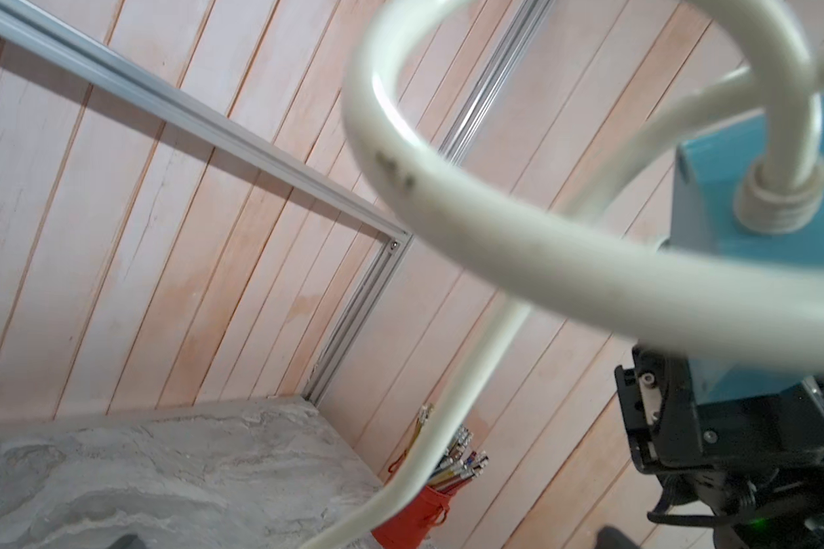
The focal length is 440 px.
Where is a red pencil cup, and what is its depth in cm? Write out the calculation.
Position in the image: (403, 532)
Opposite edges: (385, 548), (448, 495)
Size in pixels = sqrt((448 - 385)**2 + (548 - 495)**2) = 82 px
Real size ~ 11.9 cm
Distance = focal length * real size / size in pixels = 440 * 11.9 / 82 = 63.9 cm
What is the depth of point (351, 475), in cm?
74.6
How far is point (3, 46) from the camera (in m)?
0.340
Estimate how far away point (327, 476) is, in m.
0.709
